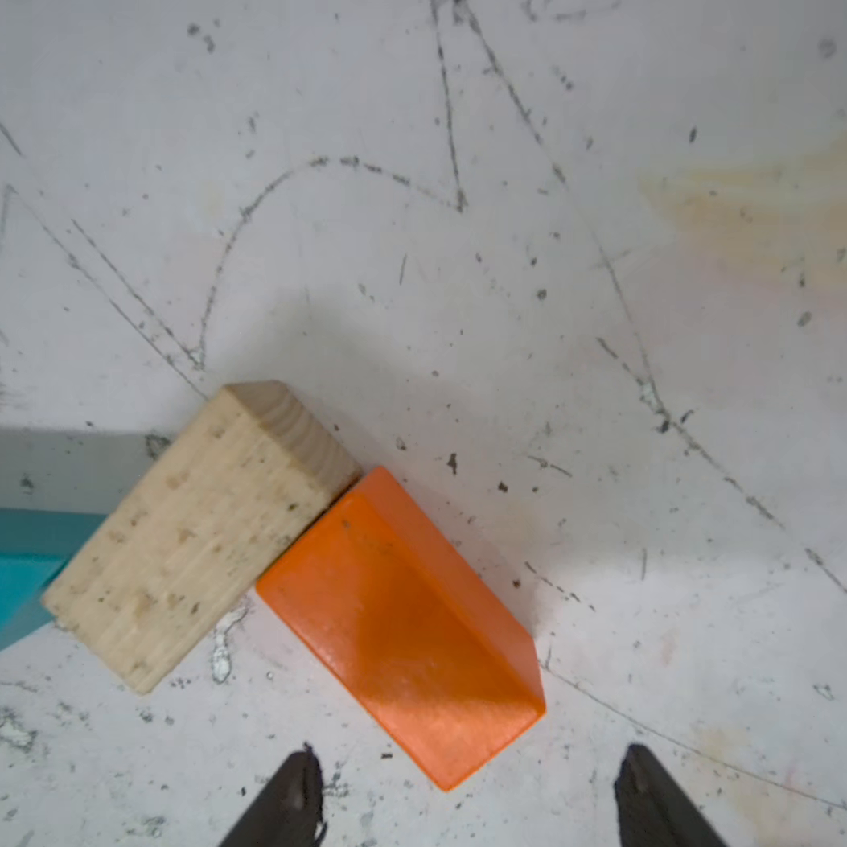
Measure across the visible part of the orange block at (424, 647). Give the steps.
True size ~ 5.9 cm
Edges: (315, 524), (509, 743)
Size in pixels = sqrt((509 - 315)**2 + (743 - 524)**2) = 293 px
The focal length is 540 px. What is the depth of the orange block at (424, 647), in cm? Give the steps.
Depth = focal length * true size / size in pixels = 540 * 5.9 / 293 = 10.9 cm
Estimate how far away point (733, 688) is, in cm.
14.3
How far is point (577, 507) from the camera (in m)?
0.136
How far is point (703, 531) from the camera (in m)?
0.136
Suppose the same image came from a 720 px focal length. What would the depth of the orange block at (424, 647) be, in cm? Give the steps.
Depth = focal length * true size / size in pixels = 720 * 5.9 / 293 = 14.5 cm
